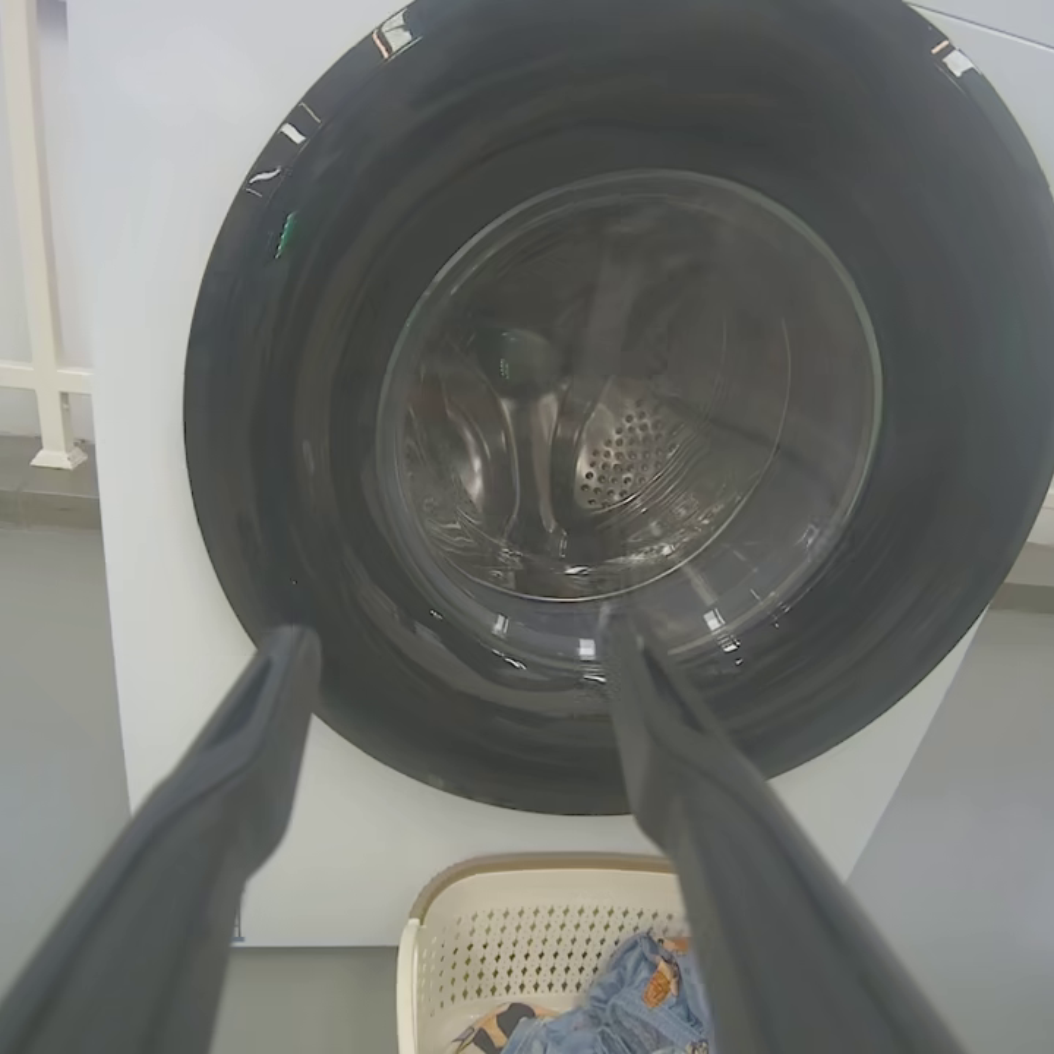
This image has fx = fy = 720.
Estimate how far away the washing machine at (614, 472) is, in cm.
38.7
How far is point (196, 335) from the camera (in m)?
0.33
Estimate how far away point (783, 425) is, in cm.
44.2
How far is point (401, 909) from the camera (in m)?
0.55
